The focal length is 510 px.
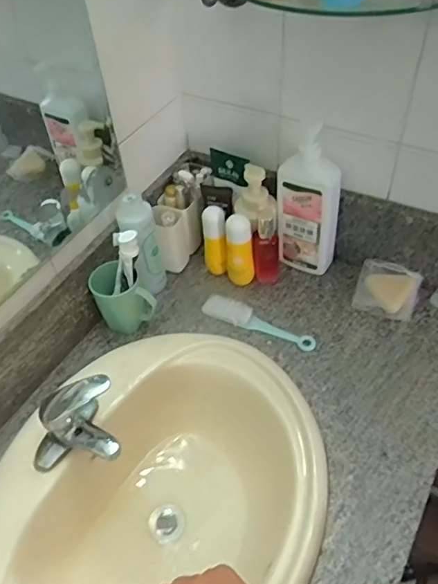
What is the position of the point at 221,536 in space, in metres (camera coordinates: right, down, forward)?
(0.002, 0.364, 0.782)

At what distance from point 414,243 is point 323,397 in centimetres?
29.9

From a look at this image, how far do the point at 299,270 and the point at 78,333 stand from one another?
42.0 cm

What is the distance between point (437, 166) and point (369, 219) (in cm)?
14.2

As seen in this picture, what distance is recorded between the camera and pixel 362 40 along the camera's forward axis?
2.318 ft

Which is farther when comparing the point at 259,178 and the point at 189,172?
the point at 189,172

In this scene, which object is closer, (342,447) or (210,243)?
(342,447)

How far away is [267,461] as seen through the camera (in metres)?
0.80

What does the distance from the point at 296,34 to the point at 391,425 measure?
578mm

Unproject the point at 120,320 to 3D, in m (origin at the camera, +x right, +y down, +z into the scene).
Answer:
(-0.171, 0.048, 0.877)

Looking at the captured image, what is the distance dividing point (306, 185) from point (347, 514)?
0.48 metres

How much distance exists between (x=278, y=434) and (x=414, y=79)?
543mm

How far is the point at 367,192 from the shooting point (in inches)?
34.17

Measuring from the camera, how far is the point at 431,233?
2.747 ft

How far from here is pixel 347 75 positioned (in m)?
0.75

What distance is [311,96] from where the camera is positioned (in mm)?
795

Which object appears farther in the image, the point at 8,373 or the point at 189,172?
the point at 189,172

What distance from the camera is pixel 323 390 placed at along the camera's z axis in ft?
2.65

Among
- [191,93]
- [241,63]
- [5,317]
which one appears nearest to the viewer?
[5,317]

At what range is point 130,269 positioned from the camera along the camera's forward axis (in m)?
0.81

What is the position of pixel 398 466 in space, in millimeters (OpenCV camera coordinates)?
(242, 237, 725)

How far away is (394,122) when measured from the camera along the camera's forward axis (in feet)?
2.50

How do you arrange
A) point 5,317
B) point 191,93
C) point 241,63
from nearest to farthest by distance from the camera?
point 5,317 → point 241,63 → point 191,93
